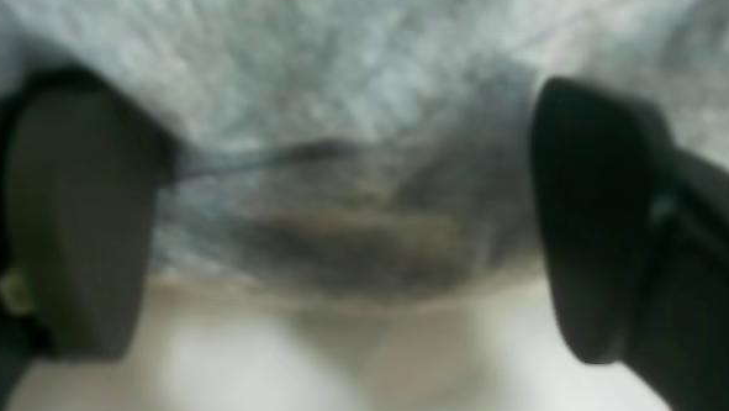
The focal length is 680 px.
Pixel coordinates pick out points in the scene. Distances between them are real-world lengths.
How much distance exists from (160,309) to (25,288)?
0.061 metres

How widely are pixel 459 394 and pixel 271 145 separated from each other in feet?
0.252

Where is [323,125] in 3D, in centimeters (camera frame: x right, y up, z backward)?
(-0.6, 1.1, -9.3)

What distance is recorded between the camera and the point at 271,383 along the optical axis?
0.460ft

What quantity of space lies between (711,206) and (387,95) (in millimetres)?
41

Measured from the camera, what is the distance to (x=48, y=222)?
7.5 cm

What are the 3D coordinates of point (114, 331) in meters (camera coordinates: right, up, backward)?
(-0.032, -0.016, -0.086)

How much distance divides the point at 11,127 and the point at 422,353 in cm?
9.6

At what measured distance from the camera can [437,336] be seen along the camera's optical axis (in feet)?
0.475

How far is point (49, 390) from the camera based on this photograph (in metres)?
0.135

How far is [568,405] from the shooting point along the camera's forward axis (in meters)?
0.147

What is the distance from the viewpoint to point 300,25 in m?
0.089

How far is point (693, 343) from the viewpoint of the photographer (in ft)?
0.251

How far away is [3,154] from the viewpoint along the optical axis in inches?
2.90

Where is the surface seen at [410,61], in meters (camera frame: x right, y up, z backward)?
(0.006, 0.020, -0.093)

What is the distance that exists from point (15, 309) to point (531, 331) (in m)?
0.103

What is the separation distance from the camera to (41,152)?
0.244ft
